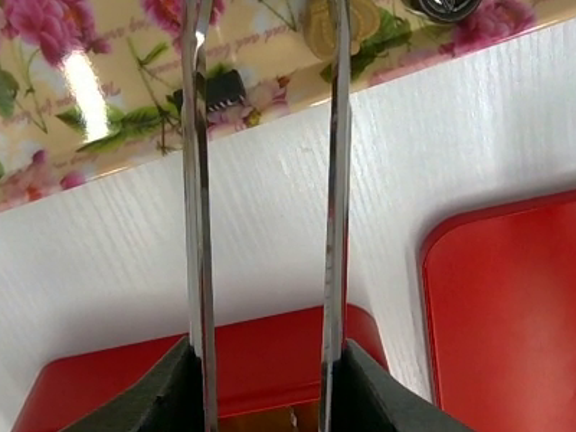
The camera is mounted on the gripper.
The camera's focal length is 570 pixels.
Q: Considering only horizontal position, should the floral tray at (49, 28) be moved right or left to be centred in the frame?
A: Right
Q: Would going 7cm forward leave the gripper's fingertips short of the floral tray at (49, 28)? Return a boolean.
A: True
